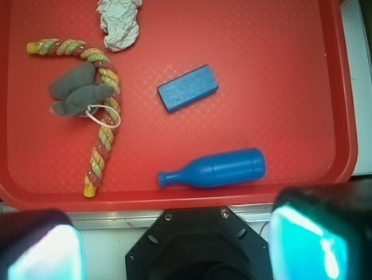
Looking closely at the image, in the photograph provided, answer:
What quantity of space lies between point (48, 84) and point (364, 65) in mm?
371

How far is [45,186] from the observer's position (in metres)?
0.277

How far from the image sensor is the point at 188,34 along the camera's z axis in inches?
11.63

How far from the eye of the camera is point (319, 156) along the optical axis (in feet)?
0.969

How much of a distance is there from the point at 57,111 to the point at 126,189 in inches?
4.17

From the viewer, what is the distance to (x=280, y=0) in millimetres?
305

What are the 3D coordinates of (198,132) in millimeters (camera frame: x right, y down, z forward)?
(14, -9, 288)

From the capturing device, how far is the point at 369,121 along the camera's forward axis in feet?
1.000

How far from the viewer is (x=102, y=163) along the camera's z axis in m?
0.273

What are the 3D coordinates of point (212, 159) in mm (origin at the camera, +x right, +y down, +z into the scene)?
(27, 20, 267)

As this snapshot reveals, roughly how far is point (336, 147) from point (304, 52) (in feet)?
0.378

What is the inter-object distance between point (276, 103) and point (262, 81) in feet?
0.096

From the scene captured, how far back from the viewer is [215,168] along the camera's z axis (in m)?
0.263

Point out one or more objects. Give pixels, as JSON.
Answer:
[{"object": "black octagonal housing", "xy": [195, 258]}]

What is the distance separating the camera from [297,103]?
11.71 inches
